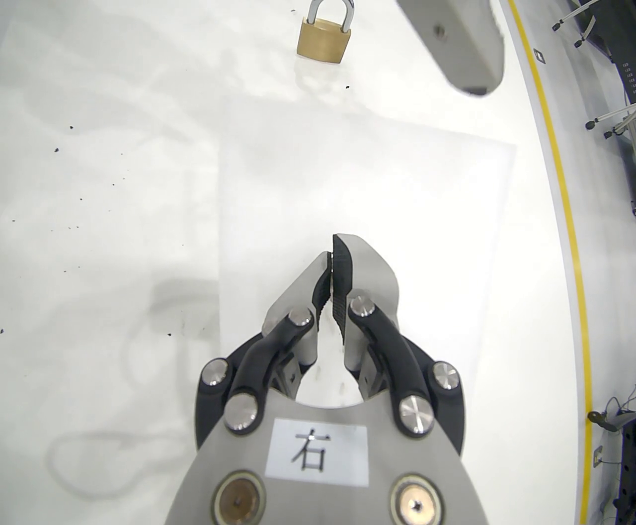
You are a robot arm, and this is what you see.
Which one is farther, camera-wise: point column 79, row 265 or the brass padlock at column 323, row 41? brass padlock at column 323, row 41
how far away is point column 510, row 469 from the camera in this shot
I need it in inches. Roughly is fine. 9
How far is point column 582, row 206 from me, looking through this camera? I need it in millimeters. 1539
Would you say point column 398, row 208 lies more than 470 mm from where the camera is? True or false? false
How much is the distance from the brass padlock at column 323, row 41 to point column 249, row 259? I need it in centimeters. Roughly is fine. 22
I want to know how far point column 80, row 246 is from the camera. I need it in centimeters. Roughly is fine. 16
